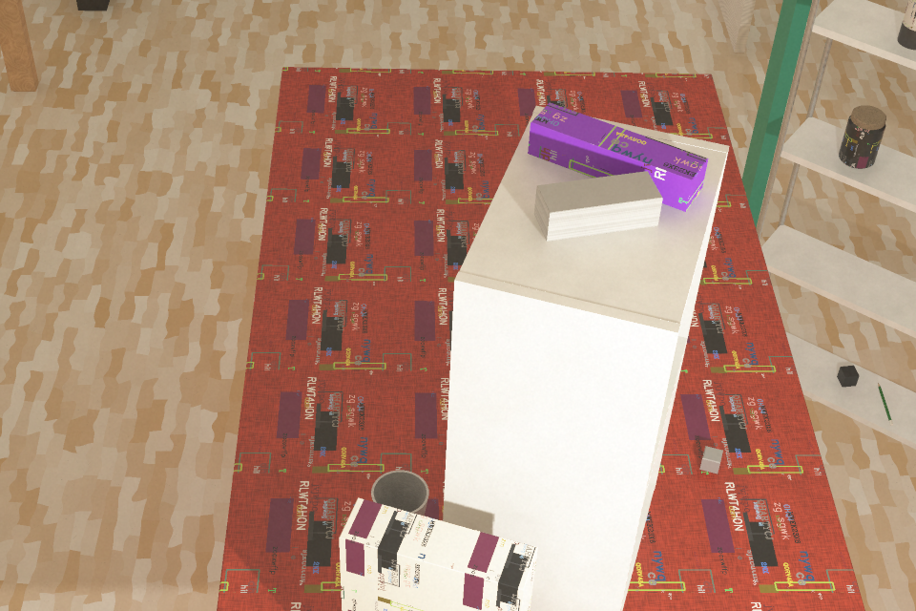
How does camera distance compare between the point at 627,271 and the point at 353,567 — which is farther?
the point at 353,567

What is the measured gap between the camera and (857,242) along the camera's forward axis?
3.62 metres

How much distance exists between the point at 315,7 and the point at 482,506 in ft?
10.42

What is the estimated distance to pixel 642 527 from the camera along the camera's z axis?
5.737 ft

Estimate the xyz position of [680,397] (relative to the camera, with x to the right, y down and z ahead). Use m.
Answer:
(0.319, 0.132, 1.935)

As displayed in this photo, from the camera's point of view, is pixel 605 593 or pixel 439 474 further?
pixel 439 474

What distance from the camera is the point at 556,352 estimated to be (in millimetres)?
1286

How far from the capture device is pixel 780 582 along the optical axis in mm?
1709

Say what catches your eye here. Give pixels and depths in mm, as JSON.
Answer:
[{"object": "block", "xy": [597, 205], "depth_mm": 1295}]

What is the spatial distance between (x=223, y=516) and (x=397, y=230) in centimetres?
99.4

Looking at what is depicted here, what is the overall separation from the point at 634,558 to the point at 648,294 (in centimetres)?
56.2

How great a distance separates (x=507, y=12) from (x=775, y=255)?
1.66 m

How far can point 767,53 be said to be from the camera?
4280 mm

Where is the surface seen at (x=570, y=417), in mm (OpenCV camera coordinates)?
(111, 111, 1341)

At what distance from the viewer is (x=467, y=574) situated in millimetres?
1370

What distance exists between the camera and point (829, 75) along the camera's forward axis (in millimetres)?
4202

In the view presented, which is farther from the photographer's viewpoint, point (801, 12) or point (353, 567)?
point (801, 12)

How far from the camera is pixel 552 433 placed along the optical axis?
1.36 metres
